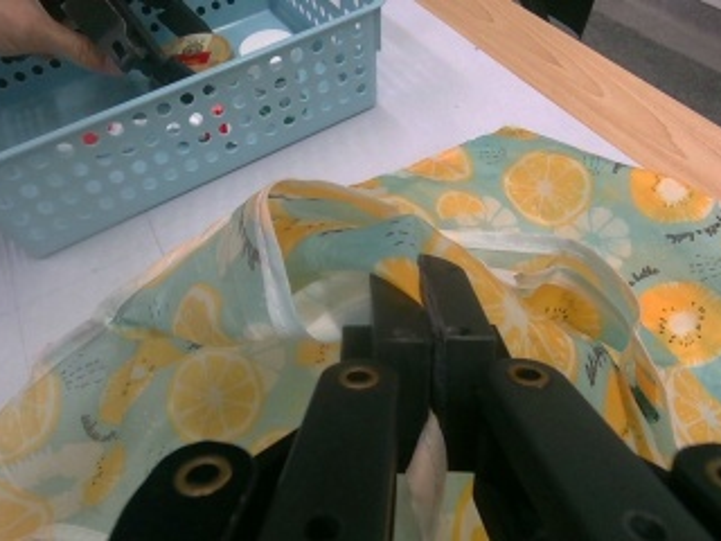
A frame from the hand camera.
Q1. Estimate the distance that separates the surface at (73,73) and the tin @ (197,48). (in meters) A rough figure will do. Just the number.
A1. 0.12

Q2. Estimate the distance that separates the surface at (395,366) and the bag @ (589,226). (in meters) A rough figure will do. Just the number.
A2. 0.25

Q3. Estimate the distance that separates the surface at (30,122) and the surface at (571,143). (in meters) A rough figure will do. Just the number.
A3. 0.43

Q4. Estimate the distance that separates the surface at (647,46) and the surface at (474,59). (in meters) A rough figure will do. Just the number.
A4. 1.35

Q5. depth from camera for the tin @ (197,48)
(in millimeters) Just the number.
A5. 406

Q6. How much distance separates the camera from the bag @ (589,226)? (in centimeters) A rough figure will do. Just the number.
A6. 29

